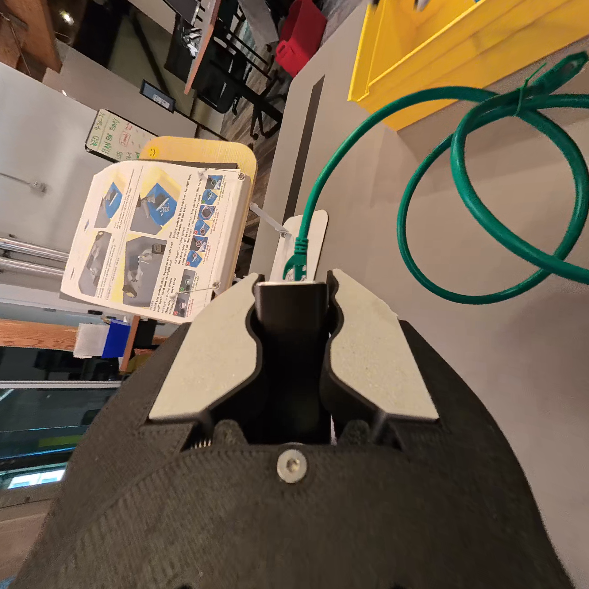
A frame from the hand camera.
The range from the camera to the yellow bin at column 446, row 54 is 26.7 centimeters.
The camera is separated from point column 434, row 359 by 7.7 centimeters.
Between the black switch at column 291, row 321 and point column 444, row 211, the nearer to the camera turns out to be the black switch at column 291, row 321.
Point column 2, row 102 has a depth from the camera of 314.1 centimeters.
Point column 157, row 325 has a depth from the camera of 394.0 centimeters.
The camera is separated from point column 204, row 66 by 204.9 centimeters.
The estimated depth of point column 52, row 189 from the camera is 343.3 centimeters.
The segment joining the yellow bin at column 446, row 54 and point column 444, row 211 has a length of 16.3 centimeters.
